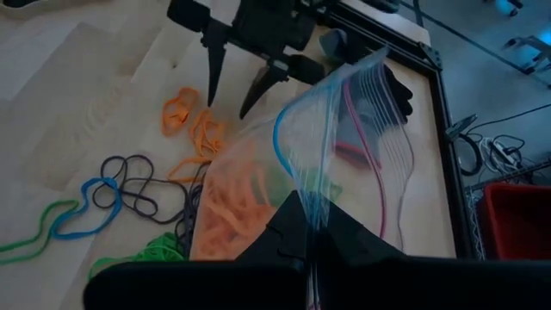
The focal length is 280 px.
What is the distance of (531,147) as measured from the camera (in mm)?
2323

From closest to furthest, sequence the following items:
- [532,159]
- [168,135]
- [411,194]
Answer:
[168,135] < [411,194] < [532,159]

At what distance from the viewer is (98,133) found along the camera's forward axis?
0.992ft

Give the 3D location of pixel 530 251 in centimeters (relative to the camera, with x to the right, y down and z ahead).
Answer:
(98.7, 37.2, 108.6)

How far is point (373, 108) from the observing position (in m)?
0.483

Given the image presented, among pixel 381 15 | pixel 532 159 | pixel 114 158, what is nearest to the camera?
pixel 114 158

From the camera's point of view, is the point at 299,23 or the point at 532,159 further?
the point at 532,159

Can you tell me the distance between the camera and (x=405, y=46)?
0.619 metres

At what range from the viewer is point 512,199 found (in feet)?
3.734

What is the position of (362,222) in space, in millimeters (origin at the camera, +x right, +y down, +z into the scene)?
(115, 92, 387)

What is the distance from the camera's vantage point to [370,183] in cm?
42.3

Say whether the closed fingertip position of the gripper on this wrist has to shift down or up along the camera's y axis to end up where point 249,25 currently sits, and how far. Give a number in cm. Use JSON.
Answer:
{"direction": "up", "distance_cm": 15.6}

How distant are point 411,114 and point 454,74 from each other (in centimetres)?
237.0

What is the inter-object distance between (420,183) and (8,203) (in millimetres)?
526

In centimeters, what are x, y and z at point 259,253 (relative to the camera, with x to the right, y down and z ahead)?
(-0.4, 2.1, 6.1)

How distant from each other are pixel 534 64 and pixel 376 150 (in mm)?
3995

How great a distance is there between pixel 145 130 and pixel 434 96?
1.845 feet

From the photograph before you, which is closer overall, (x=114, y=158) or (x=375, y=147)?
(x=114, y=158)

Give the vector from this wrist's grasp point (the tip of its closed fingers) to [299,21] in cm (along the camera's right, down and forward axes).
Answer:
(1.0, -15.7, 17.6)

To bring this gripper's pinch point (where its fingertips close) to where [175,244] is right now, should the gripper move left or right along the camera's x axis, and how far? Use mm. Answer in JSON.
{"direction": "left", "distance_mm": 114}

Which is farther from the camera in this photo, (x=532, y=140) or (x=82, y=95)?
(x=532, y=140)

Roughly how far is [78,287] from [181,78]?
25.9 cm

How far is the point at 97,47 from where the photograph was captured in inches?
13.66

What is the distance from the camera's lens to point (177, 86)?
366 millimetres

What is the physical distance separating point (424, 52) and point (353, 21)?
17.9cm

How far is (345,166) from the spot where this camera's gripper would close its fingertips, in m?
0.321

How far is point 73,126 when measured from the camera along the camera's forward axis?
0.296 m
